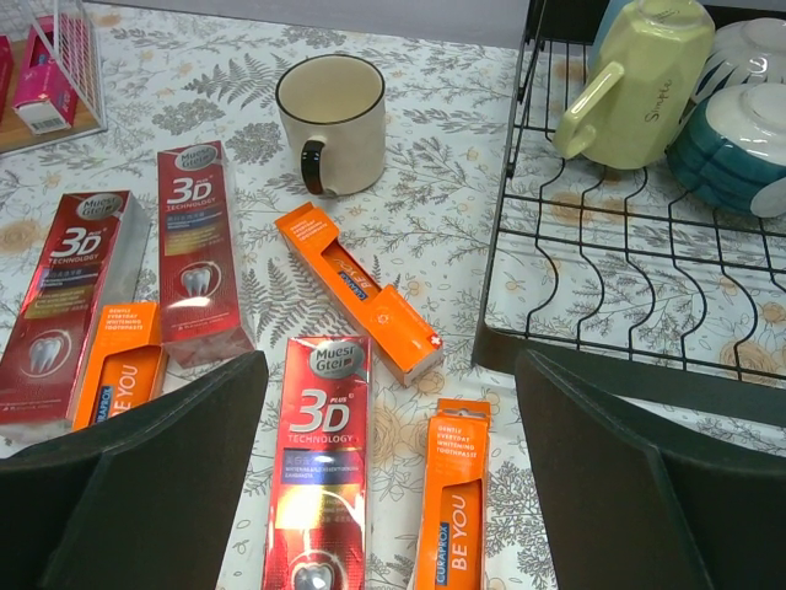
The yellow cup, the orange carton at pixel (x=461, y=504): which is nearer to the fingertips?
orange carton
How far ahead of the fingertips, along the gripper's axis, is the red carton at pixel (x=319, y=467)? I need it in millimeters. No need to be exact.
24
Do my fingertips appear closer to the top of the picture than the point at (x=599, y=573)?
yes
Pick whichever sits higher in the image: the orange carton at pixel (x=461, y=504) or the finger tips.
the finger tips
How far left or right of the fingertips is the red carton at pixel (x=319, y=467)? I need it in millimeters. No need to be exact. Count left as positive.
+42
